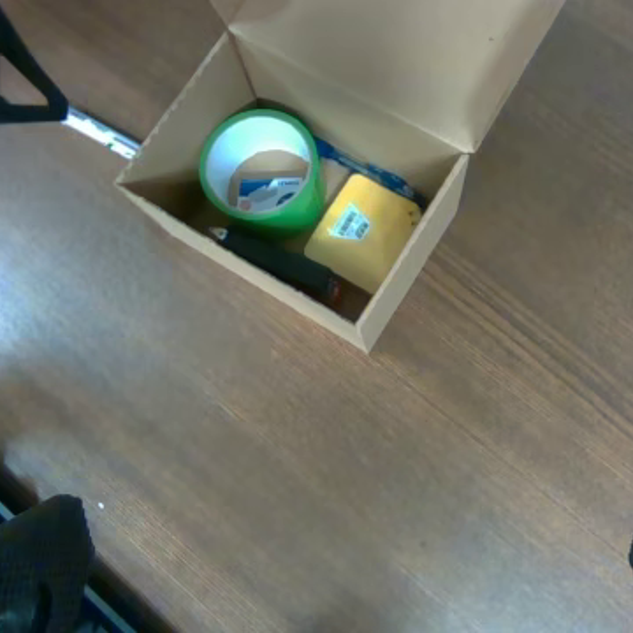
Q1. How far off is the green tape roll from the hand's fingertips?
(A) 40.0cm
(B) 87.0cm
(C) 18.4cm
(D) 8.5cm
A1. (A)

